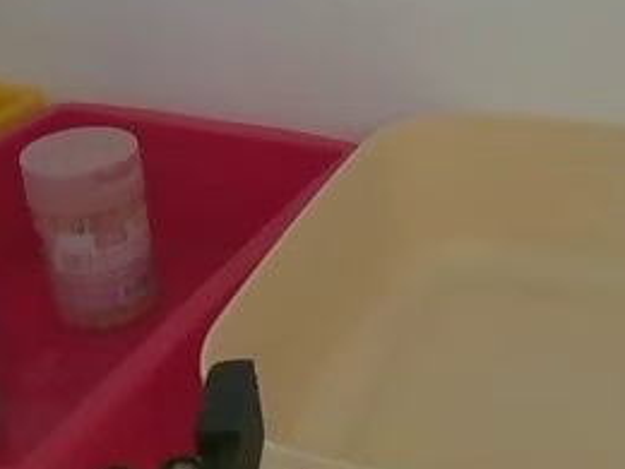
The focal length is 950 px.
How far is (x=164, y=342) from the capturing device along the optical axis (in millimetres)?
318

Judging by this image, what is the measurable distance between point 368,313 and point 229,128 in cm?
11.8

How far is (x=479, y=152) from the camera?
0.447 m

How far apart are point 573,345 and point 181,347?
0.582 ft

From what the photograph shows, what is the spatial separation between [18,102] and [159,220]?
9.9 centimetres

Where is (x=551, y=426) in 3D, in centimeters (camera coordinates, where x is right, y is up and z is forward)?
(9.3, -7.5, 36.3)

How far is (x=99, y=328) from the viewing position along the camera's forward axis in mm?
436

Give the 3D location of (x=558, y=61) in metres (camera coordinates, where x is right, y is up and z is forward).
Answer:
(0.115, 0.081, 0.428)

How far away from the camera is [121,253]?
1.383ft

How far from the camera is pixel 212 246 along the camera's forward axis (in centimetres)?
48.8

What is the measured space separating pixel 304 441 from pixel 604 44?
21.9cm

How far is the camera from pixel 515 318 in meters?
0.423

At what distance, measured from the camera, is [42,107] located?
51.4 cm

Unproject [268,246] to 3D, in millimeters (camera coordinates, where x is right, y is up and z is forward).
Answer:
(-16, -4, 361)

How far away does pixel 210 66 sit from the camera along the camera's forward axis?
500 millimetres

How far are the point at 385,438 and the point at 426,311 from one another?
0.271 ft

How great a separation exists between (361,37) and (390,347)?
154 millimetres

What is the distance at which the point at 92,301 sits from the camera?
1.405 ft
